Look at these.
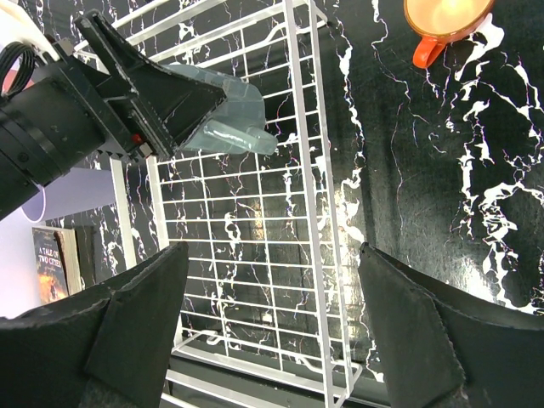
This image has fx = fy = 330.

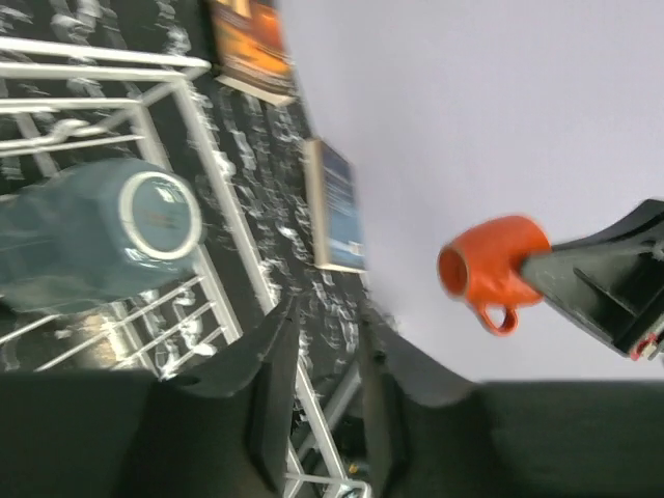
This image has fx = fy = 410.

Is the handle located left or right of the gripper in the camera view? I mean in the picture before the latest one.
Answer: right
